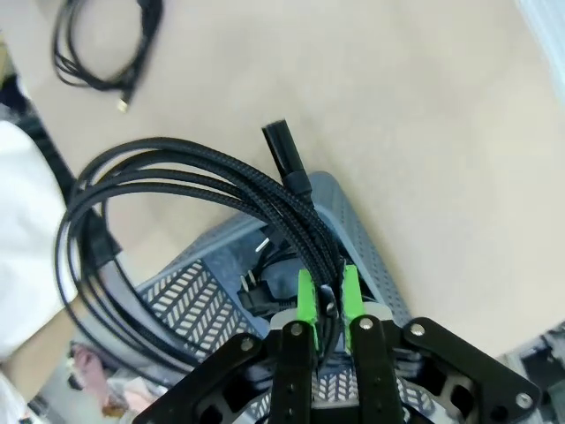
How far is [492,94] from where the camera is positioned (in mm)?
264

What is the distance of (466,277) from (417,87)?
23.3 cm

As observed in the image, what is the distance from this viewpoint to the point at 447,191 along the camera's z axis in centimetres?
31.4

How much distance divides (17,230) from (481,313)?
65.5 centimetres

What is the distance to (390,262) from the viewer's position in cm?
35.9

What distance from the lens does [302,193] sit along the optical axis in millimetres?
142

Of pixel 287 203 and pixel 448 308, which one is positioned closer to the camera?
pixel 287 203

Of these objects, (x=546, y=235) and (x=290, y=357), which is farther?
(x=546, y=235)

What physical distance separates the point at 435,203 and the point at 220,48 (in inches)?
11.15

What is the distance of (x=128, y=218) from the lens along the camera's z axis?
1.344ft

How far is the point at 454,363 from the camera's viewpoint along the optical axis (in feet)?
0.265

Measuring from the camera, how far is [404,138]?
11.92 inches

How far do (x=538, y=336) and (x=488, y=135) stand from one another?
335 millimetres

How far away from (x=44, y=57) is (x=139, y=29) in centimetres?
18.9

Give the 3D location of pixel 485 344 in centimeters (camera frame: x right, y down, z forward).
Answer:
(29.8, 18.9, 38.3)

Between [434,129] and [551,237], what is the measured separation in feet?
0.715

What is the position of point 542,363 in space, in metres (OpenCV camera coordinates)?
(1.198, 0.678, 1.016)

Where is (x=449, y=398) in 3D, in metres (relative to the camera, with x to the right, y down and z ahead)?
(0.054, 0.059, 0.083)

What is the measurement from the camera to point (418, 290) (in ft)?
1.203

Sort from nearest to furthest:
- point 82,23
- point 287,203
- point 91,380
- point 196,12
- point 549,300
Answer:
point 287,203 < point 196,12 < point 82,23 < point 549,300 < point 91,380

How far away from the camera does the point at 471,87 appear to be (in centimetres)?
26.6

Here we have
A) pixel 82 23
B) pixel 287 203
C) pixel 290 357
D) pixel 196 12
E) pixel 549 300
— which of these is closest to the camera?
pixel 290 357
